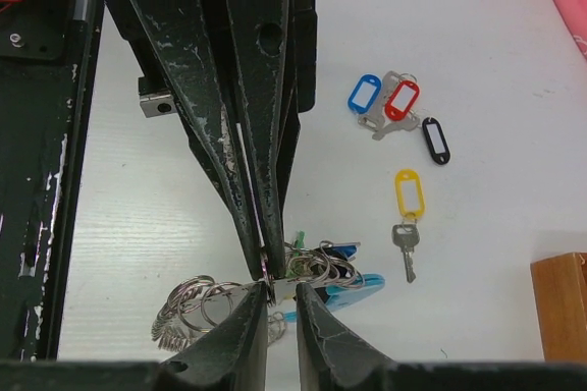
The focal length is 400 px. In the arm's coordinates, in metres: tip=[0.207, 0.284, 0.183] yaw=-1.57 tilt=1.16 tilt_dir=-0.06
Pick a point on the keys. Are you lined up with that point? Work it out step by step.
Keys: at (381, 117)
Spot straight below the gripper: (248, 324)
Offset right in the image ≈ 0.121 m
Offset up in the image ≈ 0.196 m
Image right, in the arm's axes = (cos(yaw), sin(yaw)) = (cos(-1.57), sin(-1.57)) = (0.001, -1.000)
Image up, in the arm's axes = (-sin(yaw), cos(yaw)) = (1.000, 0.001)
Move = offset right · image right + offset up · image up = 0.121 · (0.001, -1.000) + 0.196 · (1.000, 0.001) = (0.196, -0.121) m
Target = tip + move = (0.207, 0.284) + (0.196, -0.121) = (0.403, 0.163) m
Length of the move = √(0.196² + (-0.121)²) = 0.230 m
Lined up (within 0.02 m)? 0.230 ≥ 0.02, so no
